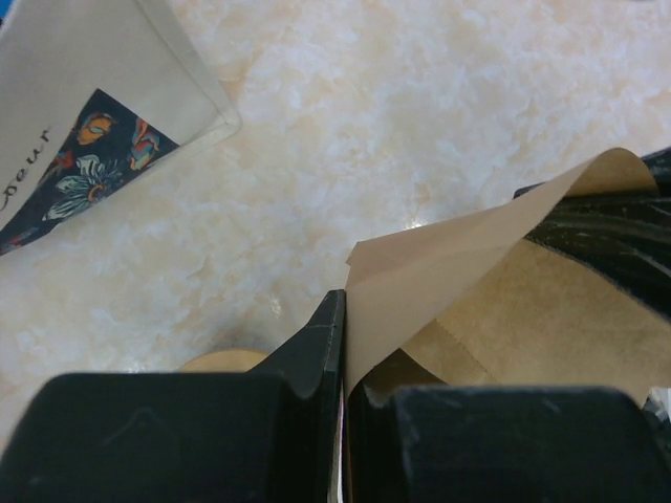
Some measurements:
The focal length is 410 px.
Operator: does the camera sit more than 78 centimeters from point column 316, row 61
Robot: No
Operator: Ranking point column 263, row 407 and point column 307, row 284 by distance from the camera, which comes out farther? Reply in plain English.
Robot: Point column 307, row 284 is the farther one.
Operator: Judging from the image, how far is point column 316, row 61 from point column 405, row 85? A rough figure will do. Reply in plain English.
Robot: About 9 centimeters.
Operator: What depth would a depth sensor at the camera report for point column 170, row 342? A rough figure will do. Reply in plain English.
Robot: The camera is 36 centimeters from point column 170, row 342.
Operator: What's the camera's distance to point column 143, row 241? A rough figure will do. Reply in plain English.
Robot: About 36 centimeters.
